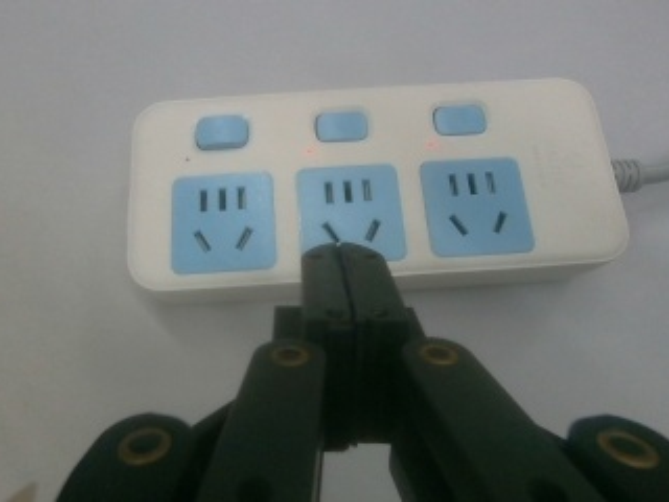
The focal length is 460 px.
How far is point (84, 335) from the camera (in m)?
0.170
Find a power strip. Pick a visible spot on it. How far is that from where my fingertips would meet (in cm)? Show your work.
Where the fingertips would meet: at (334, 277), depth ≈ 11.2 cm
Power strip: at (444, 174), depth ≈ 15.5 cm
Ahead = object depth - fingertip depth = 15.5 - 11.2 = 4.3 cm
Right of the fingertips ≈ 4.1 cm
Down from the fingertips ≈ -3.2 cm
Distance = sqrt(ahead^2 + right^2 + down^2) = sqrt(4.3^2 + 4.1^2 + (-3.2)^2) = 6.7 cm
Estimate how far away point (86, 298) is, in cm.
17.4
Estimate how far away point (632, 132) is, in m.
0.192
